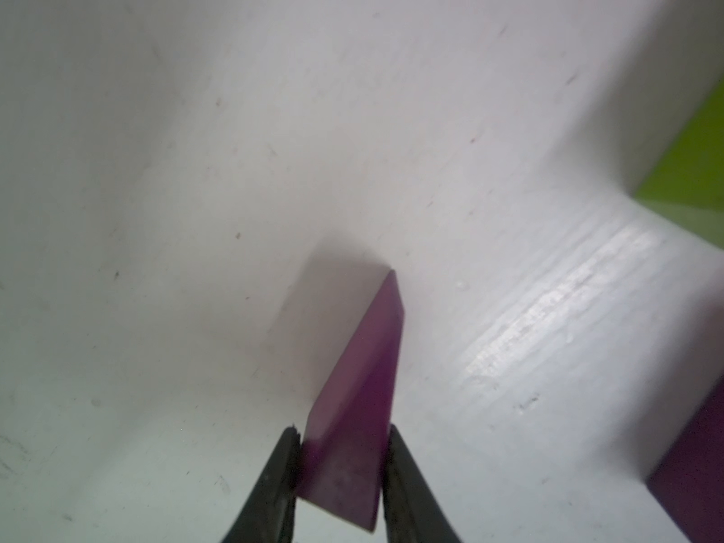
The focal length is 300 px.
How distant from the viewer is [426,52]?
7.4 centimetres

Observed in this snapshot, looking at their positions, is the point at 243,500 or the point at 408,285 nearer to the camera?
the point at 408,285

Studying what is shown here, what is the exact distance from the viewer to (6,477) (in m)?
0.137

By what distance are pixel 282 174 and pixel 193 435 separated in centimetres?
10.5

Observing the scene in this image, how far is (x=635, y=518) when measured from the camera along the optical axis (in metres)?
0.113

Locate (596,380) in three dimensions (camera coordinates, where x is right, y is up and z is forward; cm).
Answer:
(7.0, -3.1, 9.7)

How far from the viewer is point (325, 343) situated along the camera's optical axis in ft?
0.335

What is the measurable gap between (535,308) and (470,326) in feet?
0.059

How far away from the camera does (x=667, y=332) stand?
9.1cm

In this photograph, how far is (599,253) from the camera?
0.279 feet

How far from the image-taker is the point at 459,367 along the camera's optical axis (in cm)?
10.0

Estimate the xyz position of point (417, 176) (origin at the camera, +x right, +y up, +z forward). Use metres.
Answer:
(0.015, 0.024, 0.082)

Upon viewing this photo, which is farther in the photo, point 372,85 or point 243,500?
point 243,500

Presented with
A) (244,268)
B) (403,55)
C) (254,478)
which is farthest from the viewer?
(254,478)

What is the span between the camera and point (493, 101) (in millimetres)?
75

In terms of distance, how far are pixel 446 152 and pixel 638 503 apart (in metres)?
0.128
